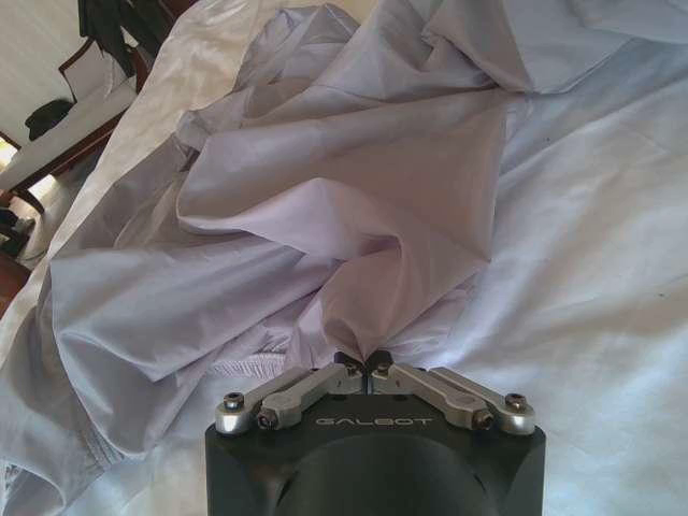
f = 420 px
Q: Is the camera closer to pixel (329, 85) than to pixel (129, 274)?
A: No.
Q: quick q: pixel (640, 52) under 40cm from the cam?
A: Yes.
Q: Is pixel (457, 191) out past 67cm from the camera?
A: No.
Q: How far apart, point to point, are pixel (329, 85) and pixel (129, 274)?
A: Approx. 22.5cm.
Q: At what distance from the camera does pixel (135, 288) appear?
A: Approx. 28.4cm.
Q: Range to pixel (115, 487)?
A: Approx. 30.8cm.
